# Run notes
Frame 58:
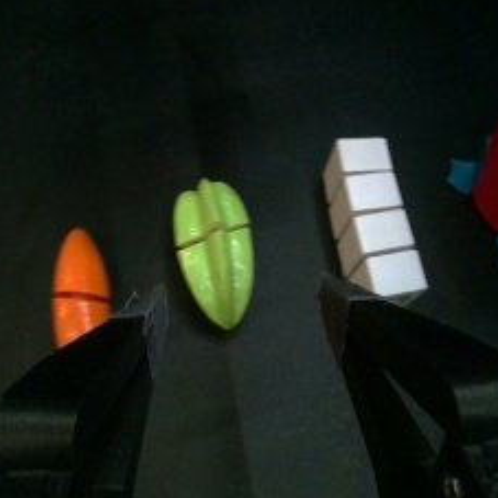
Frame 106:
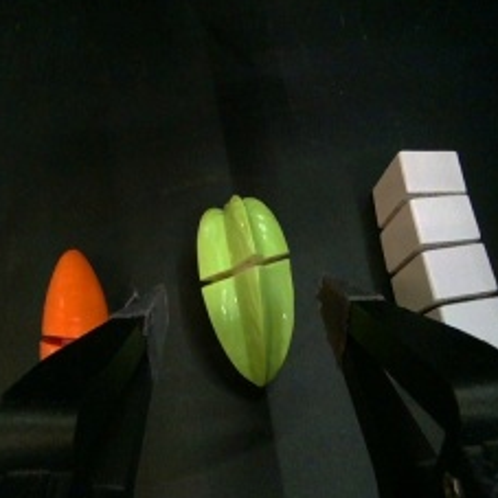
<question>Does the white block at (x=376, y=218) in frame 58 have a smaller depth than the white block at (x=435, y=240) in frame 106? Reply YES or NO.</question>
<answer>NO</answer>
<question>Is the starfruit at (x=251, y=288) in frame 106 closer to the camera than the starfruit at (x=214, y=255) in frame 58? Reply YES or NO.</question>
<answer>YES</answer>
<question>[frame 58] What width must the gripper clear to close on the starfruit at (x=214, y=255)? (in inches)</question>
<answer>About 1.9 inches</answer>
